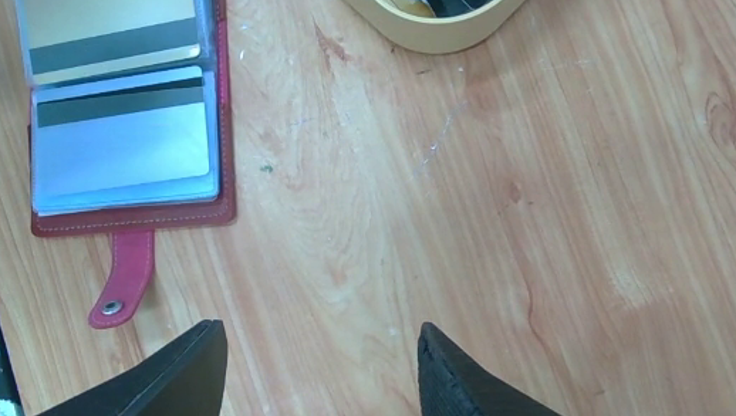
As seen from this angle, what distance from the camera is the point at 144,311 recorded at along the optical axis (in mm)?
291

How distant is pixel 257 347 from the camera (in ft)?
0.933

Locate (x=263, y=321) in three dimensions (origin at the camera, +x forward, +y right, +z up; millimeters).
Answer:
(286, -50, -54)

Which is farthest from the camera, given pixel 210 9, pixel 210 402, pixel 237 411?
pixel 210 9

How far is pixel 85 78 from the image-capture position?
296mm

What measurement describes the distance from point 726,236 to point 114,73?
0.961 feet

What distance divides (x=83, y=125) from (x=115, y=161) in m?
0.025

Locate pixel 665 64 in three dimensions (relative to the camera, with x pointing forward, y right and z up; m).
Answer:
(0.291, 0.136, 0.065)

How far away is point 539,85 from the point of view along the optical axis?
29.3 centimetres

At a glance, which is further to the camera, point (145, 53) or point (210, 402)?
point (145, 53)

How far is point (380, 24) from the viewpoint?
0.925ft

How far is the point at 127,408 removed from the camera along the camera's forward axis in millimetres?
87

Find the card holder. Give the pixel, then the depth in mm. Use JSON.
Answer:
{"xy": [120, 83], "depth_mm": 297}

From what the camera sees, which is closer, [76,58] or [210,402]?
[210,402]

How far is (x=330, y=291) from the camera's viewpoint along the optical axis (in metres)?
0.286

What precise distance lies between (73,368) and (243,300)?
93 millimetres

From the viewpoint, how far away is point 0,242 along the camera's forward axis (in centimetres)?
30.1

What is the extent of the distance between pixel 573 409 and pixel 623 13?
7.22 inches
